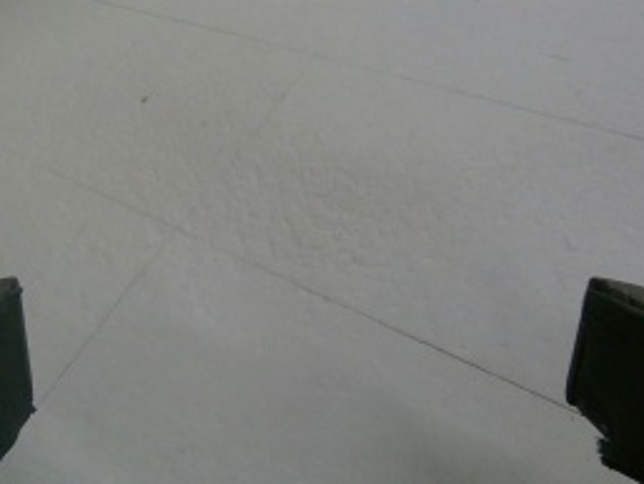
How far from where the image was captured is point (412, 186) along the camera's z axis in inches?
7.18

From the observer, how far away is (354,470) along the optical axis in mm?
134

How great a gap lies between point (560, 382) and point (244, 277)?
0.294 ft

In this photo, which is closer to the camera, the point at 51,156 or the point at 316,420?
the point at 316,420

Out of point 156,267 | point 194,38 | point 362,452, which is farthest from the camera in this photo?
point 194,38

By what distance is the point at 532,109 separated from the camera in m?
0.199

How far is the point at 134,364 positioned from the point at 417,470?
0.266 ft

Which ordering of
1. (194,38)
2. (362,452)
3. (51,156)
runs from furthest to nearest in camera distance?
(194,38) > (51,156) > (362,452)

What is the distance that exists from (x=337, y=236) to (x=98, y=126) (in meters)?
0.107

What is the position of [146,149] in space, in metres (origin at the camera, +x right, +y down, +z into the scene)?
(-0.066, -0.035, 0.198)

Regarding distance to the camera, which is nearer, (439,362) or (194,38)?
(439,362)

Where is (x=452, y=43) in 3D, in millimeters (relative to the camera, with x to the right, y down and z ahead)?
(49, -76, 221)

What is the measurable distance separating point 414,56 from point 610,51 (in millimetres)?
68

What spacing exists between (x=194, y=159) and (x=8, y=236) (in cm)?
7.1

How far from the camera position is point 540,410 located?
0.142 m

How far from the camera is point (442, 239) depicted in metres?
0.171

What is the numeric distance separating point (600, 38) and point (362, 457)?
17.7 centimetres

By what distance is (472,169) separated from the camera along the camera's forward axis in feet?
0.609

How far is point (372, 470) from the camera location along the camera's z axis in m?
0.134

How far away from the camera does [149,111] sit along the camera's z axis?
209 millimetres

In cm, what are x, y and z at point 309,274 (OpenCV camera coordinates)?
(-0.4, 1.0, 16.5)

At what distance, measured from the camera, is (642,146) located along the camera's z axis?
0.616 feet
